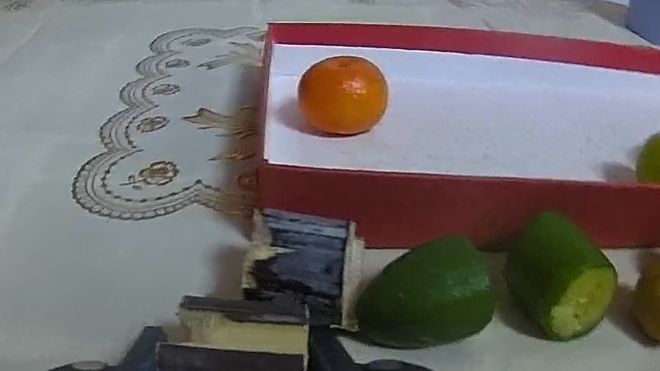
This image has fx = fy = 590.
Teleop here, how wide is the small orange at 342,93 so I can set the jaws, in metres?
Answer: That'd be about 0.044 metres.
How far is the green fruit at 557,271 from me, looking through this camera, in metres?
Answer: Roughly 0.162 metres from the viewpoint.
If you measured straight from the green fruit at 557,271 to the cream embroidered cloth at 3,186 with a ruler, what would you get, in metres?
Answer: It's about 0.230 metres.
